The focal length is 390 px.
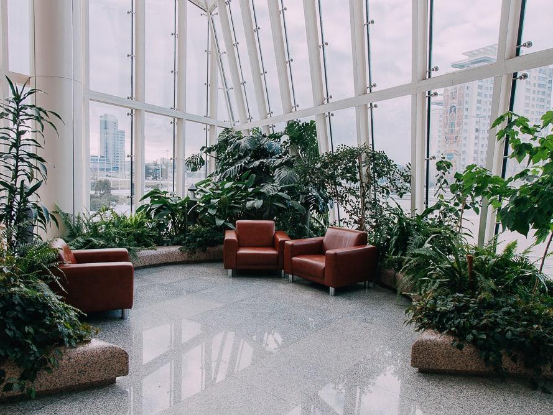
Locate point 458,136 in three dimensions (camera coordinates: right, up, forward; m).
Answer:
(2.68, 1.05, 5.77)

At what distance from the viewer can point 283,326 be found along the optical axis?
386cm

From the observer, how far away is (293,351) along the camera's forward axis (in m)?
3.28

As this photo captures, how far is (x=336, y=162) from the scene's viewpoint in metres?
6.71

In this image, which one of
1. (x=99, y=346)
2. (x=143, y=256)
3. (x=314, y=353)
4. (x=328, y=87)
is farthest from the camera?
(x=328, y=87)

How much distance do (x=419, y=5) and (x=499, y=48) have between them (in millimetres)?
1439

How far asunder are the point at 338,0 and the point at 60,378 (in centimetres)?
698

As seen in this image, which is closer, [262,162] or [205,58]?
[262,162]

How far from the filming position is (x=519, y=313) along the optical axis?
10.0ft

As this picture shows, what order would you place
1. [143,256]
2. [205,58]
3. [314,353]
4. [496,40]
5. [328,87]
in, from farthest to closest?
[205,58], [328,87], [143,256], [496,40], [314,353]

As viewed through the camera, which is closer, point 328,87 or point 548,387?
point 548,387

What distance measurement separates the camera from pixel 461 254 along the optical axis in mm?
4116

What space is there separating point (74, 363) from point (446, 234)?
12.0 ft

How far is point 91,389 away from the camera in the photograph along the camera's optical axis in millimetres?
2600

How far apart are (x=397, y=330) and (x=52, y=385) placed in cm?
297

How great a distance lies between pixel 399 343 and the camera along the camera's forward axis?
11.6ft

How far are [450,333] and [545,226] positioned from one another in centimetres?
144

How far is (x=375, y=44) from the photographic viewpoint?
21.7 feet

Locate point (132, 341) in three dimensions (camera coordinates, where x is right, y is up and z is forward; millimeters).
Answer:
(-1270, -1182, 3407)

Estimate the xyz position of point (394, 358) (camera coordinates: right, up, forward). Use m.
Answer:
(0.97, -1.25, 3.22)

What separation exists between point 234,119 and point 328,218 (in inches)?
161

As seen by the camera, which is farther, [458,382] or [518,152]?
[518,152]

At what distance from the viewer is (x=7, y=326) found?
2374 millimetres
